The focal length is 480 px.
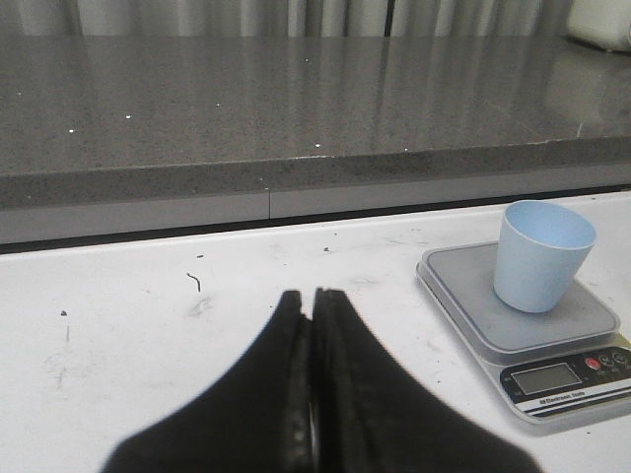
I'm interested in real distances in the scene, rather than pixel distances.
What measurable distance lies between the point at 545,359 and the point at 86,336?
406 millimetres

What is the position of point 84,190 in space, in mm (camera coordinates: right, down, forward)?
(-251, -26, 527)

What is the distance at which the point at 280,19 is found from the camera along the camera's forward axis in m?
1.114

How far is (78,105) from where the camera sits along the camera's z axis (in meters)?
0.675

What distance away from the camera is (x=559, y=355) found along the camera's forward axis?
1.384 feet

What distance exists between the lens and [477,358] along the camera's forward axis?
16.50 inches

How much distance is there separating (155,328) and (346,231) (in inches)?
10.26

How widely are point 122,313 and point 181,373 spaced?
0.101 meters

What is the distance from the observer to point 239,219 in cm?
59.6

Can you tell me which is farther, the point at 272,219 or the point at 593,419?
the point at 272,219

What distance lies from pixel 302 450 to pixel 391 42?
44.73 inches

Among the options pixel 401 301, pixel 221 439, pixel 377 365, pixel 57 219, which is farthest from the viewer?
pixel 57 219

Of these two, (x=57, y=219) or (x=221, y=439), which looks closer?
(x=221, y=439)

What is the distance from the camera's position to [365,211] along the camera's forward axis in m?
0.640

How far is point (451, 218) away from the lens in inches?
25.56

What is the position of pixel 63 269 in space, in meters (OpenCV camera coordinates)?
(-0.272, 0.059, 0.524)

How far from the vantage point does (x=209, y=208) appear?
0.577m

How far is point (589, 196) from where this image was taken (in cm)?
72.1

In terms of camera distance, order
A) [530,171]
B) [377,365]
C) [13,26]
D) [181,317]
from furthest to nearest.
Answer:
1. [13,26]
2. [530,171]
3. [181,317]
4. [377,365]

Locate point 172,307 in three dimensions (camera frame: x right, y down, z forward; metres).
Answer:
(-0.143, 0.092, 0.480)

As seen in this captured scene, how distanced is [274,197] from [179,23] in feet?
2.188

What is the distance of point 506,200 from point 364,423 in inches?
26.77

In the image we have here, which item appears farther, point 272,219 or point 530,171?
point 530,171
